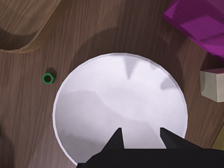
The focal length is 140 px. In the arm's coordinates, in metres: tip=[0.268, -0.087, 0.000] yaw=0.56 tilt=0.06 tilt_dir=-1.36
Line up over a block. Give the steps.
Block: at (219, 84)
Where the gripper would land: (134, 111)
Offset right in the picture ≈ 0.099 m
Offset up in the picture ≈ 0.048 m
Picture right, in the arm's axes = (cos(yaw), sin(yaw)) = (cos(0.56), sin(0.56)) = (0.847, 0.531)
Picture up, in the arm's axes = (-sin(yaw), cos(yaw)) = (-0.531, 0.847)
Move = offset right * picture right + offset up * picture up = 0.099 * (0.847, 0.531) + 0.048 * (-0.531, 0.847) = (0.058, 0.093) m
Goal = tip + move = (0.268, -0.087) + (0.058, 0.093) = (0.326, 0.006) m
Length of the move = sqrt(0.058^2 + 0.093^2) = 0.110 m
Lined up to begin with (within 0.02 m)? 0.110 >= 0.02, so no
